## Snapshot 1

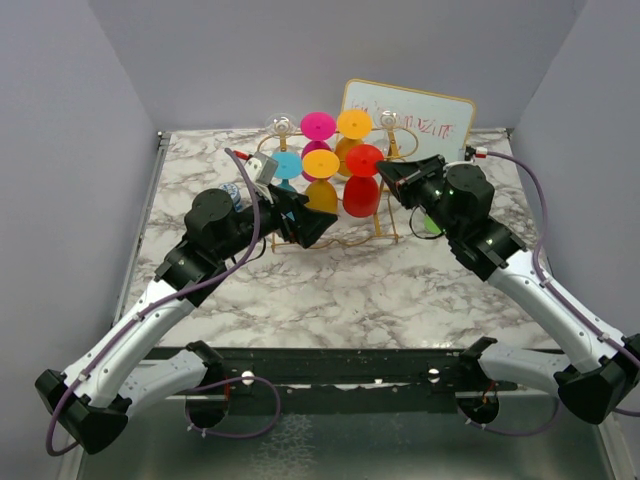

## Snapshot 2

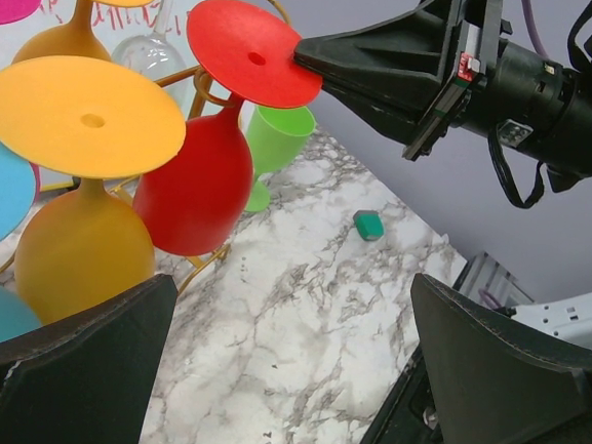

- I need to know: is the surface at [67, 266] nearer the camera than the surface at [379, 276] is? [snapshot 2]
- yes
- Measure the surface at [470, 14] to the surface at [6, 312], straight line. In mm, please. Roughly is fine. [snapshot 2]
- 295 millimeters
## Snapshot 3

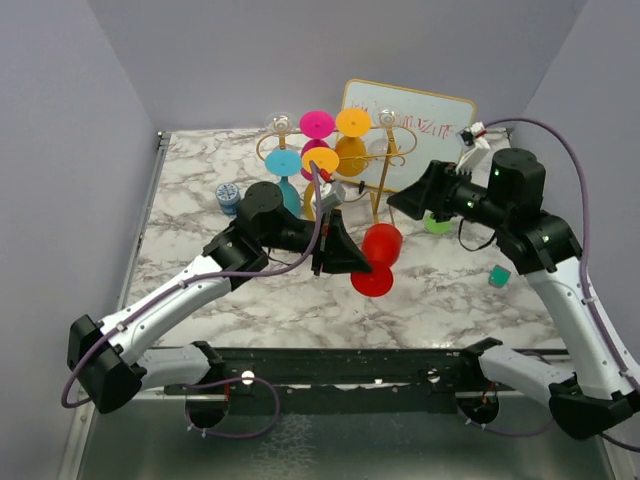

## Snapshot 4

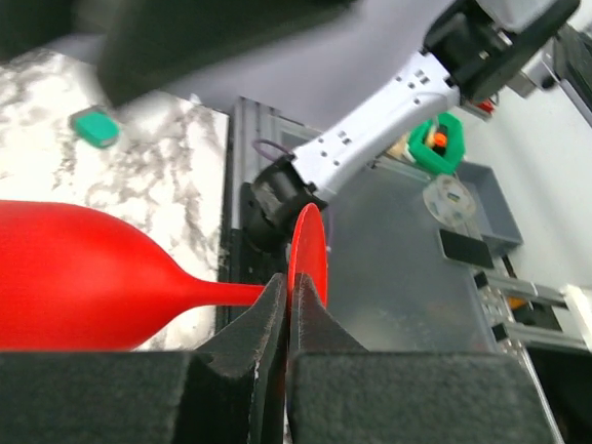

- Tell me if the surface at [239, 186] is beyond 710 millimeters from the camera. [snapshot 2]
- no
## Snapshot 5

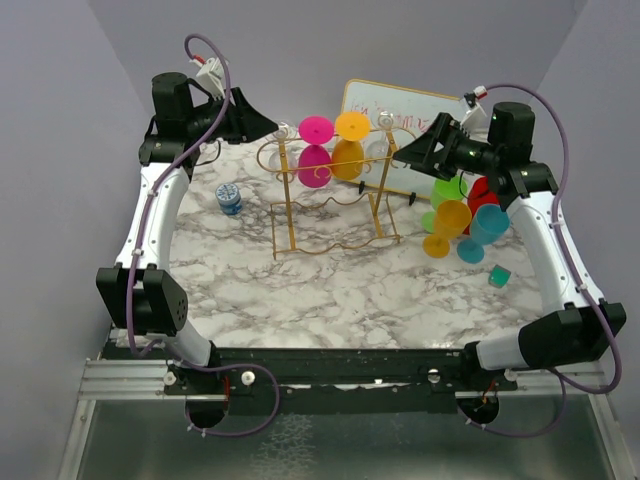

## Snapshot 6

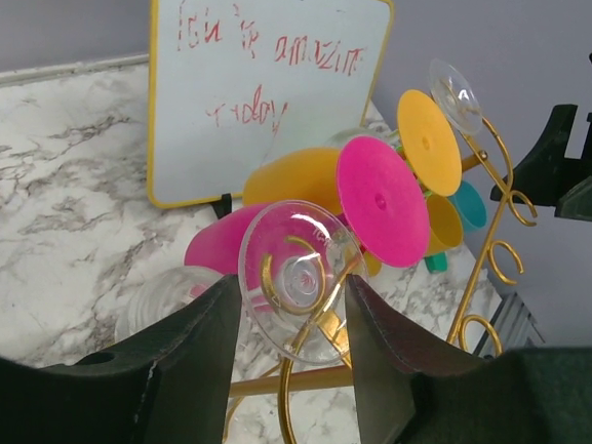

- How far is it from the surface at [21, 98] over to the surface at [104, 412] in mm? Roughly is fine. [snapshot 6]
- 546 millimeters
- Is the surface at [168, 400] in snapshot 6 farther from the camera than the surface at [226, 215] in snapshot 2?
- no
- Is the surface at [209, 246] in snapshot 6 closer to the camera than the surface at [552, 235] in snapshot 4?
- yes
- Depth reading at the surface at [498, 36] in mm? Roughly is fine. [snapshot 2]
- 218 millimeters
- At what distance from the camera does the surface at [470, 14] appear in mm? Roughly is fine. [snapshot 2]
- 244 millimeters
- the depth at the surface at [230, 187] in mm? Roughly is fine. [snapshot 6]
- 547 millimeters
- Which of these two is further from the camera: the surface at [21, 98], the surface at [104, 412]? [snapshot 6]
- the surface at [21, 98]
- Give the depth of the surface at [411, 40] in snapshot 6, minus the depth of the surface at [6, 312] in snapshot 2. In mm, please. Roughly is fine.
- 645 millimeters
